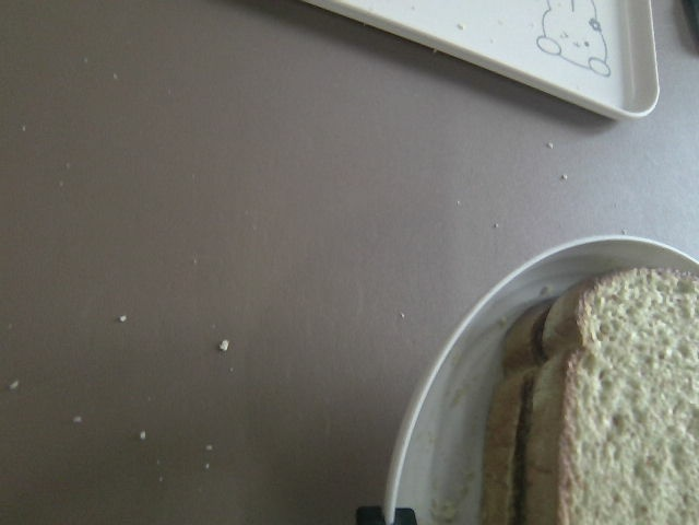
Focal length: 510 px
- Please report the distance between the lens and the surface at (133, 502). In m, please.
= 0.182
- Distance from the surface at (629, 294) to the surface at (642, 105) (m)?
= 0.223
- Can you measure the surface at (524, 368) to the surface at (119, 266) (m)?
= 0.157
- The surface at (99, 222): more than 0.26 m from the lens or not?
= No.
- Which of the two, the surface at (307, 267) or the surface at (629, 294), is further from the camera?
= surface at (307, 267)
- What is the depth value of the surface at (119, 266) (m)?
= 0.200
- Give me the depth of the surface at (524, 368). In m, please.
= 0.175
